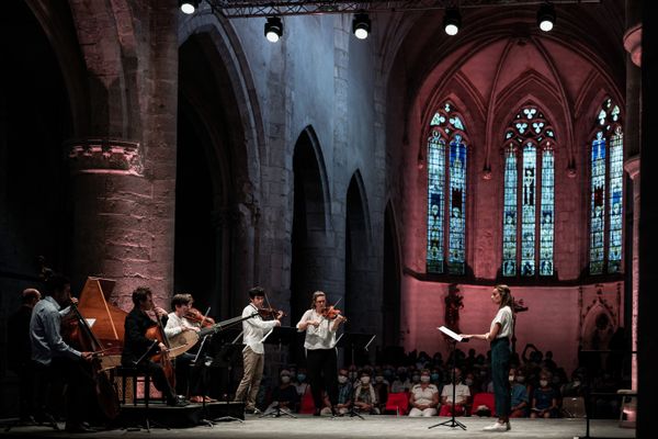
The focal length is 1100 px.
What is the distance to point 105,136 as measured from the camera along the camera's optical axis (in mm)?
13781

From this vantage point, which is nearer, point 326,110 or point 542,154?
point 326,110

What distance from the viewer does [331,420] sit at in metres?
13.8

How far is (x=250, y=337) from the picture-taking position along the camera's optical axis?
14125 millimetres

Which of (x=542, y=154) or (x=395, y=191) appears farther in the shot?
(x=542, y=154)

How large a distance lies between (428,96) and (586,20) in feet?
23.1

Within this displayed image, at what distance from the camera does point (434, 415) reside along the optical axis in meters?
18.2

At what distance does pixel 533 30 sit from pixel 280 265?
2106 centimetres

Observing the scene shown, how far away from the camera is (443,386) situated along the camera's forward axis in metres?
20.4

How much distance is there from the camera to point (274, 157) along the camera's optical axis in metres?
20.9

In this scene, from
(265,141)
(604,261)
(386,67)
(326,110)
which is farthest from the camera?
(604,261)

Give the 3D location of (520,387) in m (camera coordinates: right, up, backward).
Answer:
(3.12, -2.74, -17.92)

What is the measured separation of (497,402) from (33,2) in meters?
7.42

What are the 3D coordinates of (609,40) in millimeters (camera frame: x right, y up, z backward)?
(8922, 5709, -35000)

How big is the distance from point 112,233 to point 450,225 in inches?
1109

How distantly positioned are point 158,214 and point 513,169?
29.0 meters

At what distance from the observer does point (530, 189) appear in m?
41.6

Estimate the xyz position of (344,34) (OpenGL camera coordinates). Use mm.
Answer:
(384, 4460, -26531)

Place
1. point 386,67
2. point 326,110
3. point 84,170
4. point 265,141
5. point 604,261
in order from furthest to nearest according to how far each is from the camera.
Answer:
point 604,261
point 386,67
point 326,110
point 265,141
point 84,170

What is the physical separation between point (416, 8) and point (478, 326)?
78.1ft

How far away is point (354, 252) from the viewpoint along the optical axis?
30.4m

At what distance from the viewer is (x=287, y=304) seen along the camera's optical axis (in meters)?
21.2

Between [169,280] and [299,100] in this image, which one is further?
[299,100]
